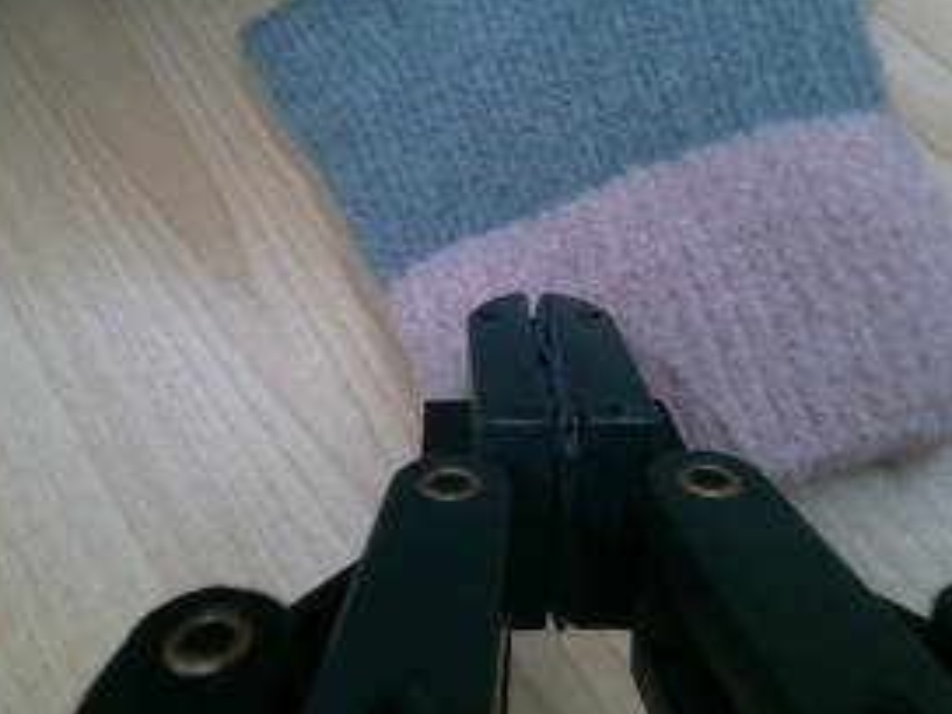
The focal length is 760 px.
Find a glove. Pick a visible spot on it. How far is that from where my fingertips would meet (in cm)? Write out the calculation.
Where the fingertips would meet: at (531, 348), depth ≈ 11.2 cm
Glove: at (579, 92), depth ≈ 13.3 cm
Forward = object depth − fingertip depth = 13.3 − 11.2 = 2.1 cm
Right of the fingertips ≈ 1.0 cm
Down from the fingertips ≈ -4.3 cm
Total distance = √(forward² + right² + down²) = √(2.1² + 1.0² + (-4.3)²) = 4.9 cm
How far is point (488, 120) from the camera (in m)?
0.134
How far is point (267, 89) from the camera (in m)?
0.144
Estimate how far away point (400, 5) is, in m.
0.144
